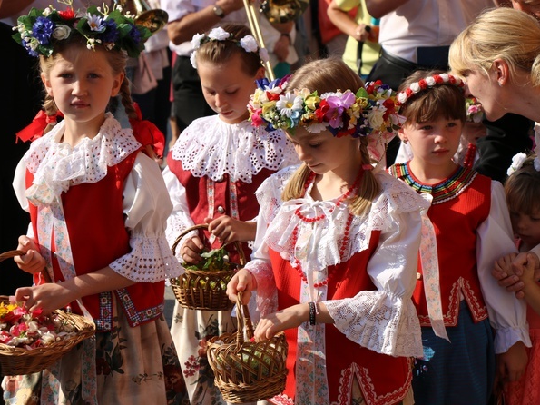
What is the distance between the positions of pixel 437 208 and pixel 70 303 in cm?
168

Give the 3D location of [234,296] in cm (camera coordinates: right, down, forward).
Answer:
(-13, 35, 652)

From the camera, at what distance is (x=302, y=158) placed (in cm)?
650

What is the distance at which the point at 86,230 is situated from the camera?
691cm

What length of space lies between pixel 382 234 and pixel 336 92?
1.83 ft

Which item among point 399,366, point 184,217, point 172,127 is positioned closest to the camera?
point 399,366

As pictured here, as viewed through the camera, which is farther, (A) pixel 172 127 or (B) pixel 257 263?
(A) pixel 172 127

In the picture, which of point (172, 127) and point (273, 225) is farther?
point (172, 127)

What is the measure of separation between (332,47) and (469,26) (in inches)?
329

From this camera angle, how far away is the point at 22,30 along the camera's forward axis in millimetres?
7085

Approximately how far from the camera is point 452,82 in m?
7.70

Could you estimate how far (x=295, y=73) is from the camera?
685 cm

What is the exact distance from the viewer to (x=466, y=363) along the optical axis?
748 cm

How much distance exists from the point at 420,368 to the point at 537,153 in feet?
3.48

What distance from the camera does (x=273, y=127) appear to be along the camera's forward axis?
656 centimetres

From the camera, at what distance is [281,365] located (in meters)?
6.17

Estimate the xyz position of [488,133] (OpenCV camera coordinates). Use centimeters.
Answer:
(112, -35, 886)

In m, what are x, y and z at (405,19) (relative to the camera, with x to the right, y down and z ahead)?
(0.79, -1.07, 10.12)

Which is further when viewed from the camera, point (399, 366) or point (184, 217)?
point (184, 217)

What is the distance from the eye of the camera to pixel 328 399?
659 centimetres

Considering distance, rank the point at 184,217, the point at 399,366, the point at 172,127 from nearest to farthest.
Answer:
the point at 399,366
the point at 184,217
the point at 172,127

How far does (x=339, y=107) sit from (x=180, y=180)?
2469mm

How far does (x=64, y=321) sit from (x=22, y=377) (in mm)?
613
